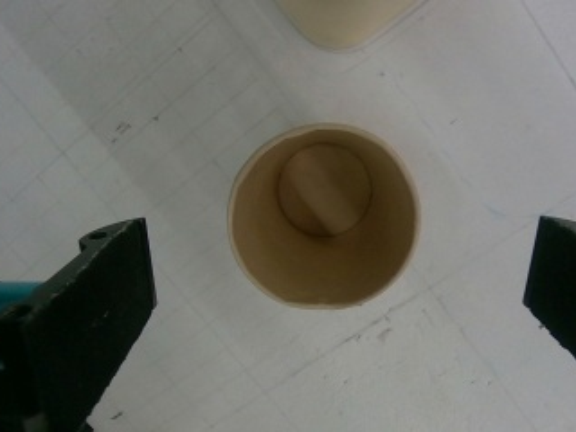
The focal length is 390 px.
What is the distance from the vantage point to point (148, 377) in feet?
0.851

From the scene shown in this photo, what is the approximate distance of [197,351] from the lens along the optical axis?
0.825ft

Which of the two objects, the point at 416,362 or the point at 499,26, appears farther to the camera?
the point at 416,362

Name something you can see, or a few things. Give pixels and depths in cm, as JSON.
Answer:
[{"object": "cup", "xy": [324, 216], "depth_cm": 22.2}, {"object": "tub", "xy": [339, 20], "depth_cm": 18.8}]

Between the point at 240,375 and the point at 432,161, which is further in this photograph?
the point at 240,375

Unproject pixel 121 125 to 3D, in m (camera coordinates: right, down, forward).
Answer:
(-0.095, -0.052, 0.225)

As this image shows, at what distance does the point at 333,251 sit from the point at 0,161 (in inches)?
8.11

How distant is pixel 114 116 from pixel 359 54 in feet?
0.462

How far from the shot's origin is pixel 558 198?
0.212 meters

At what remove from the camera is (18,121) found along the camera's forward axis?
0.758 feet

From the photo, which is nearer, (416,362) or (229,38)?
(229,38)

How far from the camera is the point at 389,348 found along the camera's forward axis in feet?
0.785

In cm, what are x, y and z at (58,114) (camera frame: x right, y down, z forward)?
(-13.3, -5.9, 22.8)

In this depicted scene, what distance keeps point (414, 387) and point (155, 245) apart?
0.183m

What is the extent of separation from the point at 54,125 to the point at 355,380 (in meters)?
0.238

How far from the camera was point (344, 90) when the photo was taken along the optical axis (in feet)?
0.688

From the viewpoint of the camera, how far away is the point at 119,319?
8.0cm

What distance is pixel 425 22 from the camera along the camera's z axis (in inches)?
7.87
